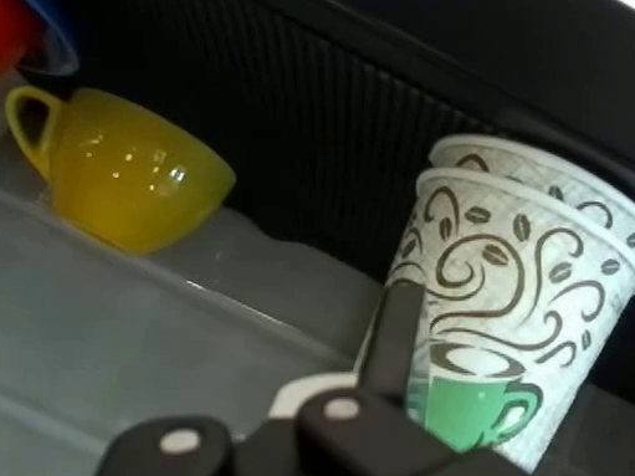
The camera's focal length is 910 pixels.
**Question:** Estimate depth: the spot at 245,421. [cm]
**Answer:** 56.6

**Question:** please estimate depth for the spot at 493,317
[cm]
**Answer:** 27.5

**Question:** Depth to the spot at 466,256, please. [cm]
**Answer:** 27.9

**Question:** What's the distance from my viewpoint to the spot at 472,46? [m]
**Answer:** 0.262

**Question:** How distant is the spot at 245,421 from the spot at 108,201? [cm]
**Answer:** 16.4

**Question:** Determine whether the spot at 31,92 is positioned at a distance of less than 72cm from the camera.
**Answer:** yep

